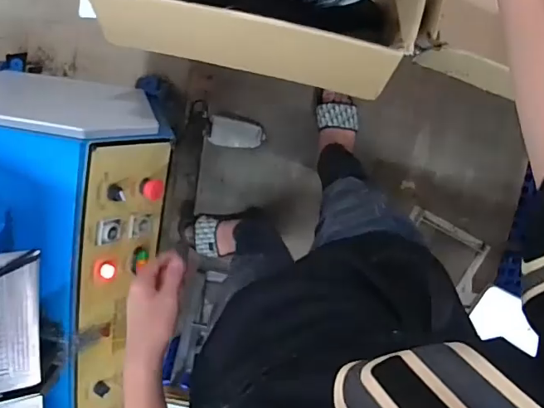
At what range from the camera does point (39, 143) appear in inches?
29.54

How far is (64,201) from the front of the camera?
76.3cm

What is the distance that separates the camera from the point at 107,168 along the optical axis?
31.91 inches

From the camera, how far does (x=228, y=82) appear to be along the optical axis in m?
1.460

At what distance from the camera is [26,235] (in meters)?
0.769

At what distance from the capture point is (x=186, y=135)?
159.8 cm

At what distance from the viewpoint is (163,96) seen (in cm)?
155.6

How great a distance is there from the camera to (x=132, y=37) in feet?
2.247

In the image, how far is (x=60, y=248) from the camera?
0.779 m

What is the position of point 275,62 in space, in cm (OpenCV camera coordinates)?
(0.5, -19.8, 69.5)
